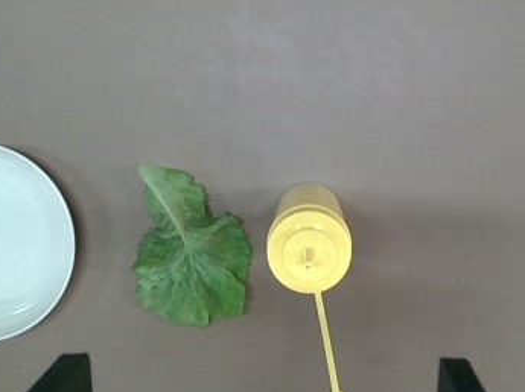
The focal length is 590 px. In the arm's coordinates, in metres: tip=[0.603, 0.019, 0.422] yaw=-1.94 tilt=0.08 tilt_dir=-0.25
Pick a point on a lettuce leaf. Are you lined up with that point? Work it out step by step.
Lettuce leaf: at (192, 256)
Going straight down, the gripper lands at: (294, 229)
Gap right in the picture ≈ -0.103 m
Gap up in the picture ≈ -0.049 m
Picture right, in the arm's axes = (cos(yaw), sin(yaw)) = (cos(-1.94), sin(-1.94)) = (-0.361, -0.933)
Picture up, in the arm's axes = (-sin(yaw), cos(yaw)) = (0.933, -0.361)
Move = gap right × picture right + gap up × picture up = -0.103 × (-0.361, -0.933) + (-0.049) × (0.933, -0.361) = (-0.009, 0.114) m
Goal = tip + move = (0.603, 0.019) + (-0.009, 0.114) = (0.594, 0.133) m
Distance to move = √((-0.009)² + 0.114²) = 0.114 m
Lined up (within 0.02 m)? 0.114 ≥ 0.02, so no
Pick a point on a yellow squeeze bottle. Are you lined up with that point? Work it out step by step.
Yellow squeeze bottle: at (309, 246)
Going straight down, the gripper lands at: (294, 229)
Gap right in the picture ≈ 0.011 m
Gap up in the picture ≈ -0.011 m
Picture right, in the arm's axes = (cos(yaw), sin(yaw)) = (cos(-1.94), sin(-1.94)) = (-0.361, -0.933)
Picture up, in the arm's axes = (-sin(yaw), cos(yaw)) = (0.933, -0.361)
Move = gap right × picture right + gap up × picture up = 0.011 × (-0.361, -0.933) + (-0.011) × (0.933, -0.361) = (-0.014, -0.006) m
Goal = tip + move = (0.603, 0.019) + (-0.014, -0.006) = (0.589, 0.013) m
Distance to move = √((-0.014)² + (-0.006)²) = 0.015 m
Lined up (within 0.02 m)? 0.015 < 0.02, so yes
